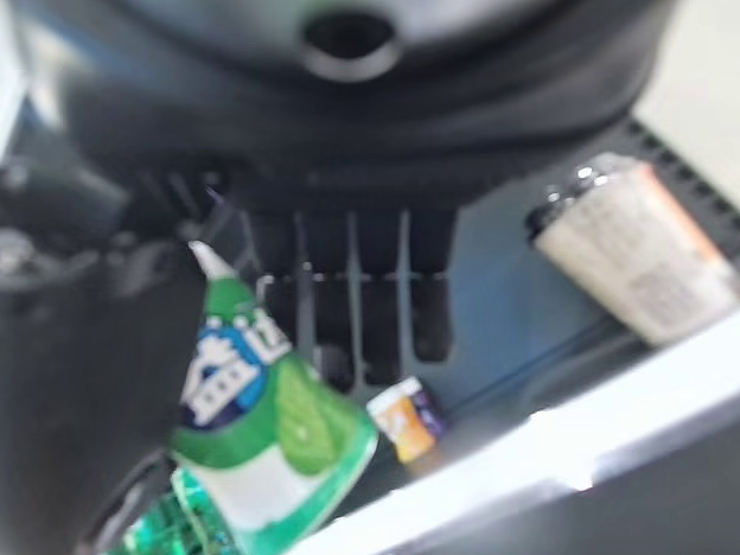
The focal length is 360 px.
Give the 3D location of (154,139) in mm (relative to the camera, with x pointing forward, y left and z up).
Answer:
(52, 31, 20)

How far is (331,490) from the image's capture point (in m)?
0.083

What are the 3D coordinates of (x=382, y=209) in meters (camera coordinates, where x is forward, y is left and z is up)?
(0.080, -0.003, 0.015)

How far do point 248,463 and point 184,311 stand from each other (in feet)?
0.145

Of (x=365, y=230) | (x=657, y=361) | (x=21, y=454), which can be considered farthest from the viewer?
(x=657, y=361)

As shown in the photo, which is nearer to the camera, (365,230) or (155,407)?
(155,407)

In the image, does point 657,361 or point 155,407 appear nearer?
point 155,407

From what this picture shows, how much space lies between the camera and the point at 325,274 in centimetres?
11.9

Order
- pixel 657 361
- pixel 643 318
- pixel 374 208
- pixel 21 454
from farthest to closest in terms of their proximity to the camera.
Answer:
1. pixel 643 318
2. pixel 657 361
3. pixel 374 208
4. pixel 21 454

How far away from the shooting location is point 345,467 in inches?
3.34

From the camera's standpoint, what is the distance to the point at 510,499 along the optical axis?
19.4 centimetres

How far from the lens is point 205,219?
2.78 inches

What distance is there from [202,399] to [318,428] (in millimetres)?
28

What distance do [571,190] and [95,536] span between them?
285 mm

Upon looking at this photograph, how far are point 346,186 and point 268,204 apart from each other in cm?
1.7

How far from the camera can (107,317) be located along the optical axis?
0.049m

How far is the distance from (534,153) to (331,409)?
0.072m

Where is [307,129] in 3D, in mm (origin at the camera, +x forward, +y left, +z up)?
(51, 9, 21)

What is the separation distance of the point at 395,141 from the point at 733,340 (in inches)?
7.86

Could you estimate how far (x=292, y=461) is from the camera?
0.083 metres

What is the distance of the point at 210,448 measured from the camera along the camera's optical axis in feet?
0.266

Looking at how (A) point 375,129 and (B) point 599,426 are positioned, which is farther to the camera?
(B) point 599,426

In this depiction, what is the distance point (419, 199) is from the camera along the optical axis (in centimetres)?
7.5
